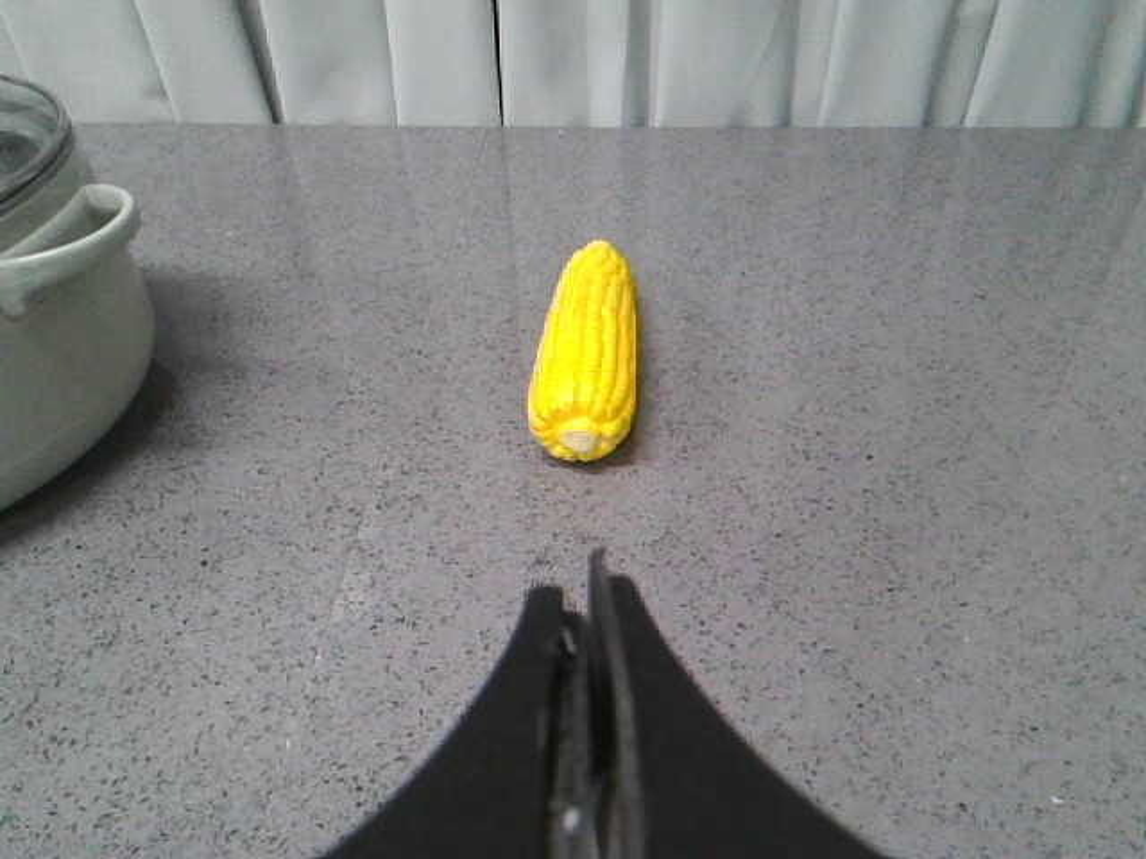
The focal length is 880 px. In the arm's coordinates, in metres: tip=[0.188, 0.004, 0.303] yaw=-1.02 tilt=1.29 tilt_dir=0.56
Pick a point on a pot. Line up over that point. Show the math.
Pot: pixel (77, 317)
Going straight down, the gripper lands: below the image
Gap right in the image ~ -0.220 m
Gap up in the image ~ 0.256 m
Image right, in the arm's axes = (cos(yaw), sin(yaw)) = (cos(-1.02), sin(-1.02)) = (0.523, -0.852)
Image up, in the arm's axes = (-sin(yaw), cos(yaw)) = (0.852, 0.523)
Move = gap right * image right + gap up * image up = -0.220 * (0.523, -0.852) + 0.256 * (0.852, 0.523) = (0.103, 0.321) m
Target = tip + move = (0.188, 0.004) + (0.103, 0.321) = (0.291, 0.325) m
Length of the move = sqrt(0.103**2 + 0.321**2) = 0.337 m
Lined up to begin with (within 0.02 m)? 0.337 >= 0.02, so no
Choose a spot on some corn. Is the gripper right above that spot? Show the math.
Corn: pixel (582, 389)
Going straight down, the gripper lands: below the image
Gap right in the image ~ -0.006 m
Gap up in the image ~ 0.255 m
Image right, in the arm's axes = (cos(yaw), sin(yaw)) = (cos(-1.02), sin(-1.02)) = (0.523, -0.852)
Image up, in the arm's axes = (-sin(yaw), cos(yaw)) = (0.852, 0.523)
Move = gap right * image right + gap up * image up = -0.006 * (0.523, -0.852) + 0.255 * (0.852, 0.523) = (0.214, 0.138) m
Target = tip + move = (0.188, 0.004) + (0.214, 0.138) = (0.402, 0.142) m
Length of the move = sqrt(0.214**2 + 0.138**2) = 0.255 m
Lined up (within 0.02 m)? 0.255 >= 0.02, so no
